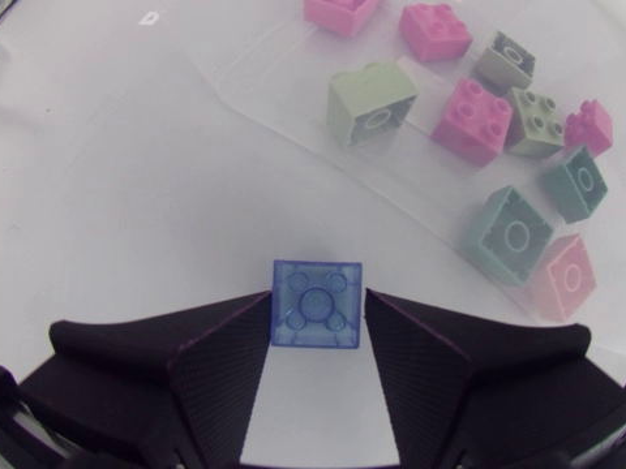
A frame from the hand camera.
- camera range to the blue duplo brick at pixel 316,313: 0.111 m
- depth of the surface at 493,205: 0.109 m
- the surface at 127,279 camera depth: 0.127 m
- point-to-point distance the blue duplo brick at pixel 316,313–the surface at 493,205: 0.087 m
